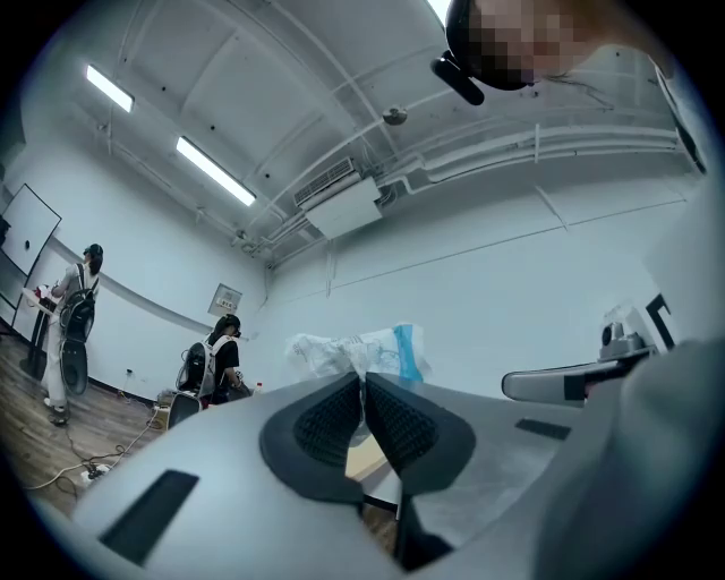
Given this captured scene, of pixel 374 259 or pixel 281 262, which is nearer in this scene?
pixel 374 259

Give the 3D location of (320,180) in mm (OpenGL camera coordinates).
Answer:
(-482, 1234, -1728)

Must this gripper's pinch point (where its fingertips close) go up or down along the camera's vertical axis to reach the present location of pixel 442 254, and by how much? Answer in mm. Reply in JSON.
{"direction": "up", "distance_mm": 398}

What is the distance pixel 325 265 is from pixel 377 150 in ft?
5.72

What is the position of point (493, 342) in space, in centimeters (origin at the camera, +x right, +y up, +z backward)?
(95.6, -39.3, -104.3)

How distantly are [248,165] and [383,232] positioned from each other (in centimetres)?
216.9

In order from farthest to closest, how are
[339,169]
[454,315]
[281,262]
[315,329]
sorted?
[281,262] > [315,329] > [339,169] > [454,315]

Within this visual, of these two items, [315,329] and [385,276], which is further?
[315,329]

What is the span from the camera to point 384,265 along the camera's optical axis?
1931 millimetres

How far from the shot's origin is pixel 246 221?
256.6 centimetres

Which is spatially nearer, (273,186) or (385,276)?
(385,276)

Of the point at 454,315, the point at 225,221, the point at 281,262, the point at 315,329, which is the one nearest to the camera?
the point at 454,315

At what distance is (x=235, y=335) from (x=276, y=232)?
6.116ft

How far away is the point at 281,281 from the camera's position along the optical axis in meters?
3.11

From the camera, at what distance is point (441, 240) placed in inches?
65.65

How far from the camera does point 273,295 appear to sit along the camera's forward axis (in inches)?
120.98

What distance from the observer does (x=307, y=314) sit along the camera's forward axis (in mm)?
2261

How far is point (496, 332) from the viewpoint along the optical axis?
3.473 feet

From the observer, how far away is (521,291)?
1058 millimetres

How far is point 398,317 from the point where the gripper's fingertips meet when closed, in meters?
1.49

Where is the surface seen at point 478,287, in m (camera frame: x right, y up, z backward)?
(0.971, 0.015, -1.272)

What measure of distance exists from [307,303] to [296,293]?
0.40 metres

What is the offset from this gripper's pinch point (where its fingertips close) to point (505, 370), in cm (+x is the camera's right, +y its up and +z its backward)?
(98.2, -51.5, -80.1)

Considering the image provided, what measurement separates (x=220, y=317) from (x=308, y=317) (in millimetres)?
1713

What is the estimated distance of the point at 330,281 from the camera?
2.31 m

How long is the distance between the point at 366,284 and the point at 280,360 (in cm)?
160.4

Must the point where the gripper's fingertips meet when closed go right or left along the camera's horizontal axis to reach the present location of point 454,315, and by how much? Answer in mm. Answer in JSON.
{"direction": "right", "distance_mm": 745}
